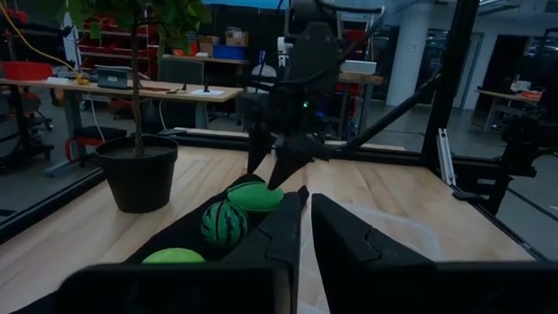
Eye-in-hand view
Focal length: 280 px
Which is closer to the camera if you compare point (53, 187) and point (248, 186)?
point (248, 186)
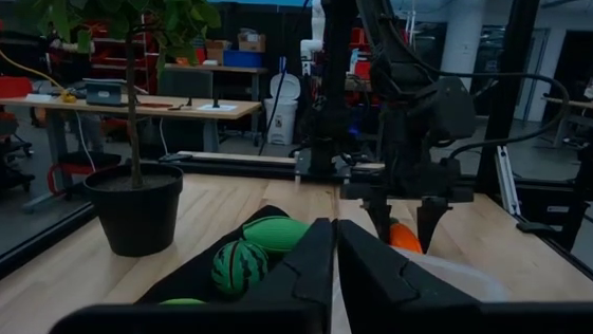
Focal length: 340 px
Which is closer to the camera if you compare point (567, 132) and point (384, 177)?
point (384, 177)
